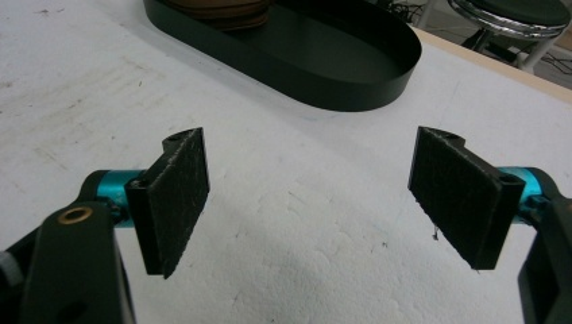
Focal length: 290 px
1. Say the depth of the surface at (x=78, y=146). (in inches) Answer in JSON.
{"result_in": 7.5}
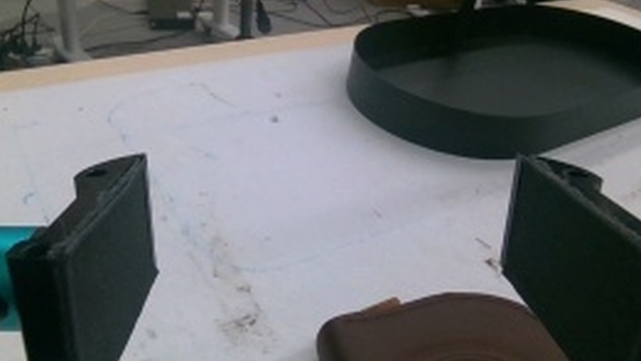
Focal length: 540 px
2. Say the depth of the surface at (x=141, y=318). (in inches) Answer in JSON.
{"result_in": 7.8}
